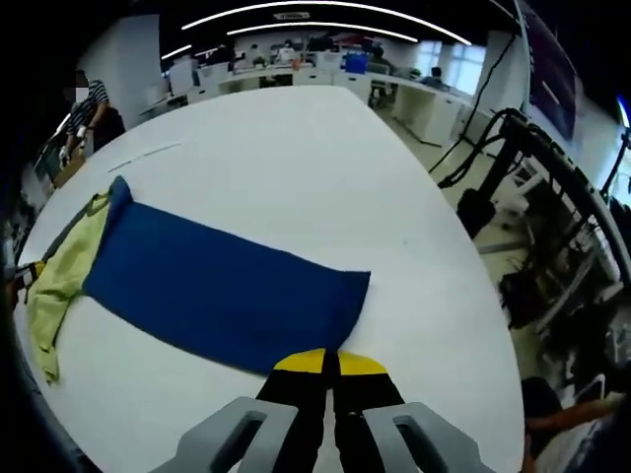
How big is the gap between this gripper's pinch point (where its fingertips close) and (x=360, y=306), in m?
0.024

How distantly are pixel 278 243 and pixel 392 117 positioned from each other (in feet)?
12.067

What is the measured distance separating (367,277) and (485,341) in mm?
116

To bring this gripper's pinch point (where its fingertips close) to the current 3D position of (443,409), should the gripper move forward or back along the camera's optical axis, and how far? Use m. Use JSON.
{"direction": "back", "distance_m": 0.033}

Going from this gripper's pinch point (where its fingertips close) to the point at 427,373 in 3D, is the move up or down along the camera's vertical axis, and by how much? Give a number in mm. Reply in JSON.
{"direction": "down", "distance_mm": 25}

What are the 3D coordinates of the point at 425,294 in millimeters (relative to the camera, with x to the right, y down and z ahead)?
(77, 31, 148)

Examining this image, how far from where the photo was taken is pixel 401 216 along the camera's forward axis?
20.0cm

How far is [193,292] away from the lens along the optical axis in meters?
0.130

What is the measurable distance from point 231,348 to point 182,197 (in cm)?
20.0

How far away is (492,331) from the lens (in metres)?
0.127

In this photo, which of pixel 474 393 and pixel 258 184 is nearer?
pixel 474 393

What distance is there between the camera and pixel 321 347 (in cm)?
11.8

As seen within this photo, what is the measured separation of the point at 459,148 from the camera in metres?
2.383

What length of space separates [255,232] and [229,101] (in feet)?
2.345

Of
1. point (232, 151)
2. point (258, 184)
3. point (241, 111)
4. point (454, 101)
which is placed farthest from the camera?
point (454, 101)

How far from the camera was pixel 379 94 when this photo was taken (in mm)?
3213

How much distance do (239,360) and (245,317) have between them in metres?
0.029

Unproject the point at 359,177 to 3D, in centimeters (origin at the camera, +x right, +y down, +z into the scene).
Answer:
(3.9, -9.1, 23.6)

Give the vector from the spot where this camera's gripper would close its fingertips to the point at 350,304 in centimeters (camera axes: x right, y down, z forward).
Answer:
(0.5, -2.2, 0.9)

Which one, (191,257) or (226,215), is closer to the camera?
(191,257)

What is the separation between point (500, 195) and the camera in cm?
159.7

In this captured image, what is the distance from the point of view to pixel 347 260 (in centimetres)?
16.4

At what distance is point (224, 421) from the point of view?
44mm

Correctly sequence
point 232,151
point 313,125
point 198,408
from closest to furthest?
1. point 198,408
2. point 232,151
3. point 313,125

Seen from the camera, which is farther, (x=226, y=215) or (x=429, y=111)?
(x=429, y=111)

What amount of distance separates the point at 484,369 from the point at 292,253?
0.182 metres

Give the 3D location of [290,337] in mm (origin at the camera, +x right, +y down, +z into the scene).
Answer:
(-22, 51, 121)
